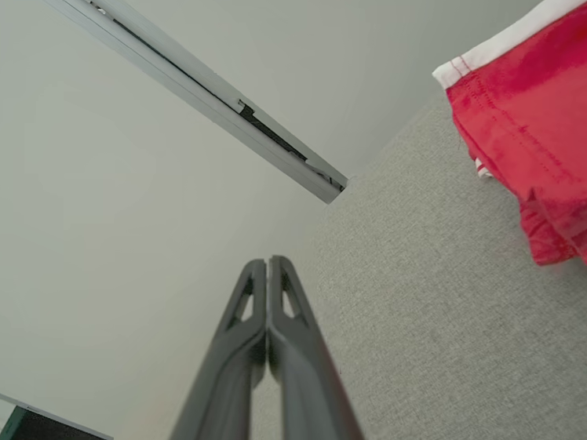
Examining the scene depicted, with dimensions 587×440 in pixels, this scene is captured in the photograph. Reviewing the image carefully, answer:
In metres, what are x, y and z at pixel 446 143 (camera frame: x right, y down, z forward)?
(0.126, -0.064, 0.336)

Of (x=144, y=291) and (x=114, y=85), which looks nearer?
(x=114, y=85)

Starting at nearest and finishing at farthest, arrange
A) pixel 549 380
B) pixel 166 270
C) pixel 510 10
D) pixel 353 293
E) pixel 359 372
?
pixel 549 380 < pixel 359 372 < pixel 353 293 < pixel 510 10 < pixel 166 270

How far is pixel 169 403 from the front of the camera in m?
0.533

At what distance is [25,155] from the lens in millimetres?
685

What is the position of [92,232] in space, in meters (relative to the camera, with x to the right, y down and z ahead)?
(-0.417, 0.026, 0.767)

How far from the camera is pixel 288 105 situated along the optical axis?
0.697 m

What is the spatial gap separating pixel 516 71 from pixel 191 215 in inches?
25.69

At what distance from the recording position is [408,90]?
69.5cm

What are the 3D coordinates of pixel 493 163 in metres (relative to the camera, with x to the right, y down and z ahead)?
(0.086, -0.024, 0.174)

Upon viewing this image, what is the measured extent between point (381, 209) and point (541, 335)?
0.613 ft

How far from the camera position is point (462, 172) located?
0.289m

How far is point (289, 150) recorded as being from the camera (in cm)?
74.3

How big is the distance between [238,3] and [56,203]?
50.8 cm

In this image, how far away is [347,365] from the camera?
264mm

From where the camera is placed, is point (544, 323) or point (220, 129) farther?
point (220, 129)

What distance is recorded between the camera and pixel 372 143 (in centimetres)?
73.7

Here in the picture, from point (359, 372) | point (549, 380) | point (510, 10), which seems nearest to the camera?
point (549, 380)

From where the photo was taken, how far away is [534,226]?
6.62 inches

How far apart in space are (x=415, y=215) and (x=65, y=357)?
977 mm

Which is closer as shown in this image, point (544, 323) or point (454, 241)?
point (544, 323)

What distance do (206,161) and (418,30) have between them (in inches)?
16.60

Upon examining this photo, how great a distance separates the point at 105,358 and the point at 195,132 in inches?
24.90
